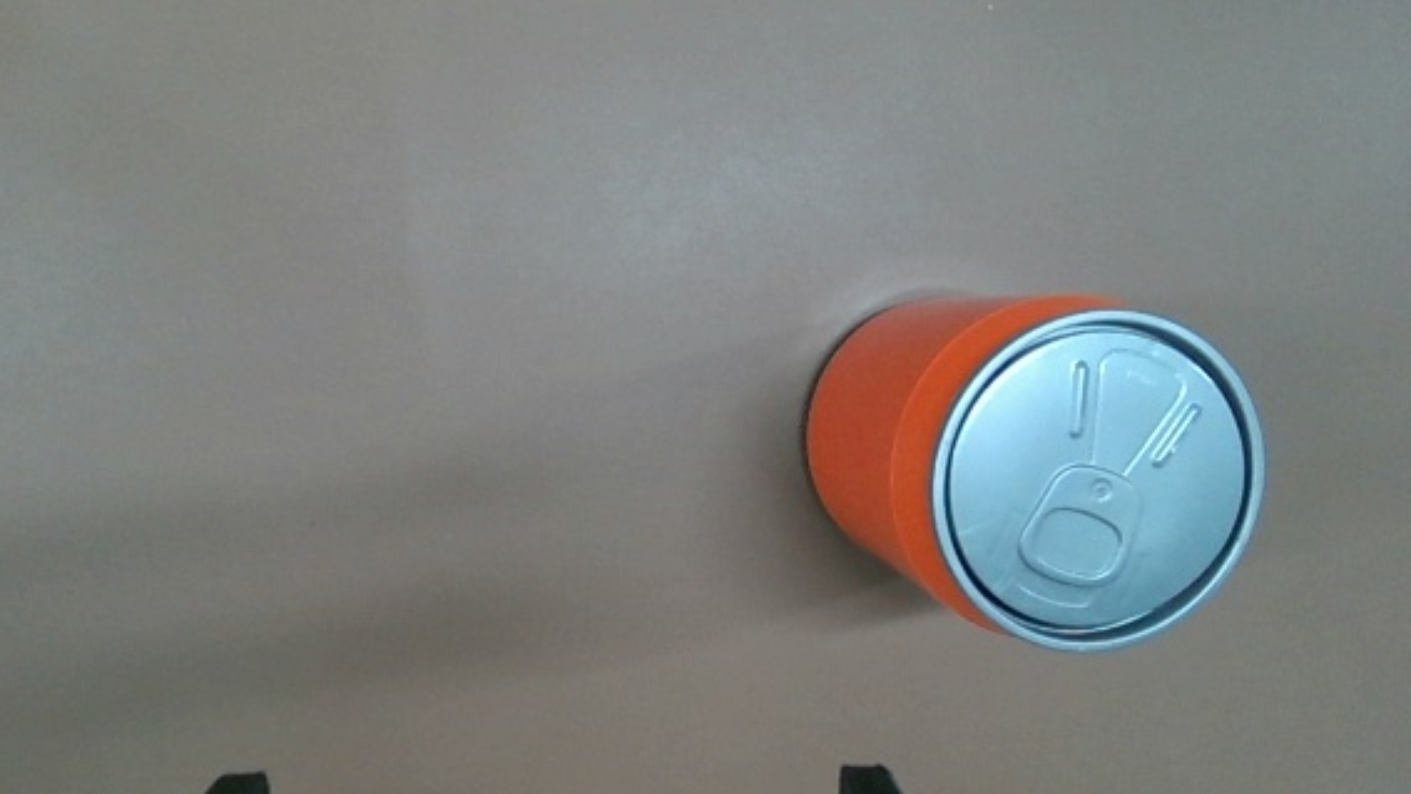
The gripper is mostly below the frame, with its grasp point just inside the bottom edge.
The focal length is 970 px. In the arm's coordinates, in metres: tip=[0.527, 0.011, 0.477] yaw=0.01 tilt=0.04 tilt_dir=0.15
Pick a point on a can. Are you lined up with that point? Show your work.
Can: at (1043, 454)
Going straight down, the gripper lands at: (572, 442)
Gap right in the picture ≈ 0.222 m
Gap up in the picture ≈ 0.015 m
Picture right, in the arm's axes = (cos(yaw), sin(yaw)) = (cos(0.01), sin(0.01)) = (1.000, 0.010)
Picture up, in the arm's axes = (-sin(yaw), cos(yaw)) = (-0.010, 1.000)
Move = gap right × picture right + gap up × picture up = 0.222 × (1.000, 0.010) + 0.015 × (-0.010, 1.000) = (0.222, 0.017) m
Goal = tip + move = (0.527, 0.011) + (0.222, 0.017) = (0.749, 0.028) m
Length of the move = √(0.222² + 0.017²) = 0.223 m
Lined up (within 0.02 m)? 0.223 ≥ 0.02, so no
